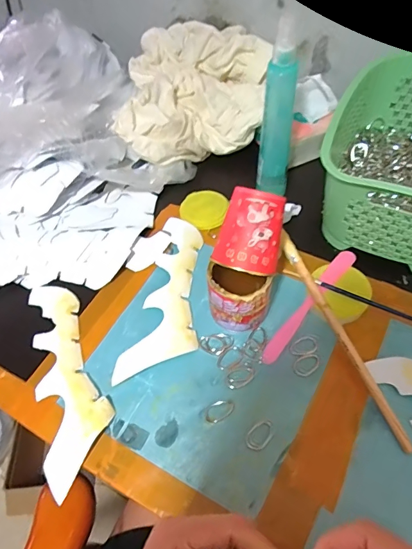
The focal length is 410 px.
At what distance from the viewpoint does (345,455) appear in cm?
37.3

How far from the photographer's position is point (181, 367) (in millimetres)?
425

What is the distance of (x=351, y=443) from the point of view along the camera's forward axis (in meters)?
0.377

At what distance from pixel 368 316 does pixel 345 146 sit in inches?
9.45

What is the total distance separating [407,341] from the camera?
1.420ft

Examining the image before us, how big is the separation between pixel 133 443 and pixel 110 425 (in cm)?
2.9

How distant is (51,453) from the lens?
1.275 ft

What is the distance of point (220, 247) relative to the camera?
40.1 cm

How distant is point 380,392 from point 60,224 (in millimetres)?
429

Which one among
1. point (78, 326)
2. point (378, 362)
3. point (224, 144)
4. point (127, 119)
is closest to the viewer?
point (378, 362)

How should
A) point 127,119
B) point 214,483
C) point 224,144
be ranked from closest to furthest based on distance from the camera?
point 214,483
point 127,119
point 224,144

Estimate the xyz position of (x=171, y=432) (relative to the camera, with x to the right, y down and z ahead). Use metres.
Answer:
(-0.033, 0.151, 0.393)

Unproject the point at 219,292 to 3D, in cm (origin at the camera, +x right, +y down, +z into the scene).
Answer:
(1.3, 1.7, 40.2)

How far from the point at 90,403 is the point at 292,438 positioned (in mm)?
195

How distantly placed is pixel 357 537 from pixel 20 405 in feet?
1.109

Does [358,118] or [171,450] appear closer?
[171,450]

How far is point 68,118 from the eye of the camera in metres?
0.519

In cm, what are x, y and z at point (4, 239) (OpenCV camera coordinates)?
(-24.6, -4.3, 50.5)

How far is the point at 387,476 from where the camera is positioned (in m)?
0.360

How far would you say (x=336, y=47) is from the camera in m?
0.577

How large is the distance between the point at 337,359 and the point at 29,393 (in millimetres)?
319

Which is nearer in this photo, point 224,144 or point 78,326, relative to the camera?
point 78,326

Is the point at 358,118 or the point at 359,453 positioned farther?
the point at 358,118
